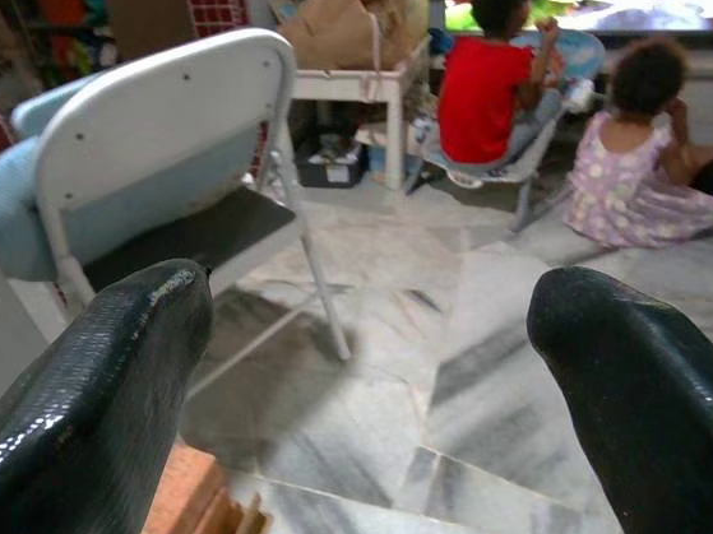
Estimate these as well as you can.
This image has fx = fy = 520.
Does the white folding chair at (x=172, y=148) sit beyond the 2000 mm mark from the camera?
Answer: no
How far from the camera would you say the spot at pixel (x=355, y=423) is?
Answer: 1050 mm
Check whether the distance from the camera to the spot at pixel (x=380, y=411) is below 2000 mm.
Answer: yes
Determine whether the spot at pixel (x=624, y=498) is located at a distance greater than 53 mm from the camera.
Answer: yes
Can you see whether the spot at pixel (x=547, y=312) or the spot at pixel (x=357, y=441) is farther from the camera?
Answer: the spot at pixel (x=357, y=441)
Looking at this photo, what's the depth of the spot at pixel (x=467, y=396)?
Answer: 1083 mm
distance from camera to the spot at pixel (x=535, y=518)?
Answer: 884 mm
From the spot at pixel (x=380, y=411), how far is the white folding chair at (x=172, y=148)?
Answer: 657 mm
